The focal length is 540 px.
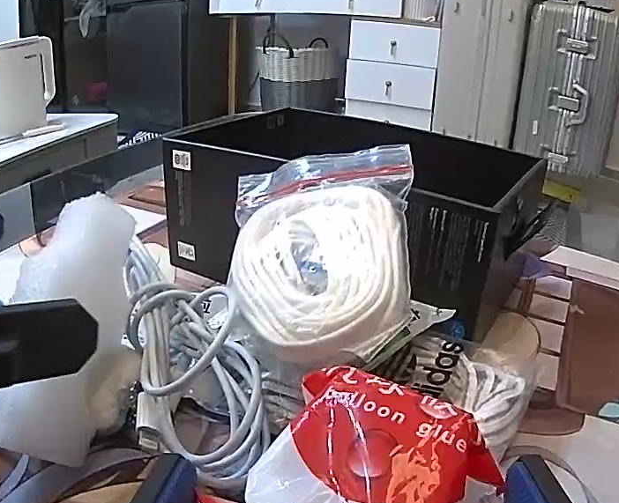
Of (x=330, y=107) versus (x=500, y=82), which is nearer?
(x=500, y=82)

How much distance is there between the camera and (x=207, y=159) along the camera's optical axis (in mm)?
255

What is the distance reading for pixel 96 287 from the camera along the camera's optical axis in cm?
16.8

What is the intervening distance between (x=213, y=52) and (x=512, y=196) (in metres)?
2.345

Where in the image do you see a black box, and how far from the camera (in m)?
(467, 240), 0.202 m

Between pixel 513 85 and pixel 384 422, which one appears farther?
pixel 513 85

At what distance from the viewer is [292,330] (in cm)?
15.8

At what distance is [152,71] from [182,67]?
0.181m

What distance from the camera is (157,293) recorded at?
0.195 metres

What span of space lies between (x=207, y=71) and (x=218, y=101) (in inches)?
6.29

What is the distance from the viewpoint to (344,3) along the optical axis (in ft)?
6.214

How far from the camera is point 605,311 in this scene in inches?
10.92

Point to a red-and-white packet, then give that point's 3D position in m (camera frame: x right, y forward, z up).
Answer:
[370,496], at (0.012, 0.102, -0.050)

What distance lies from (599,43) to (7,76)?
170.7 centimetres

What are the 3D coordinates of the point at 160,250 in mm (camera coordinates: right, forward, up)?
(-90, 321, 2)

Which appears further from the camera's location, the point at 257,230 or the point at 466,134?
the point at 466,134

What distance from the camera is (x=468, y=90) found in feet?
5.967

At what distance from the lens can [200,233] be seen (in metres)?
0.275

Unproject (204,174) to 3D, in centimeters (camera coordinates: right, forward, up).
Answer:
(-5.1, 26.0, 3.8)
